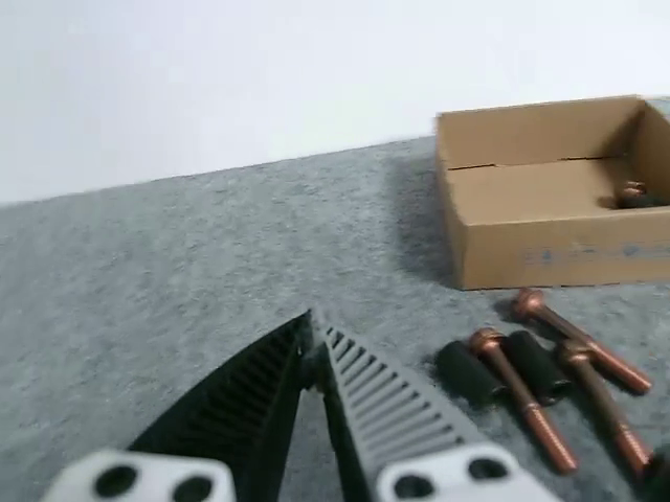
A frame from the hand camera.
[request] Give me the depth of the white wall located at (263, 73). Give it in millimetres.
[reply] 406 mm
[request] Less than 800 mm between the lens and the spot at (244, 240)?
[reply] Yes
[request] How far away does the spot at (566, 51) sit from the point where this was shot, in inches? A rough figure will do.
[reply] 17 in
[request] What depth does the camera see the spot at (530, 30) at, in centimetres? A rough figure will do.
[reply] 42 cm
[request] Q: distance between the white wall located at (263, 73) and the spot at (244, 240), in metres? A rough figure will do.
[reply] 0.16 m
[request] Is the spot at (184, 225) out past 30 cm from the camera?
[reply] Yes
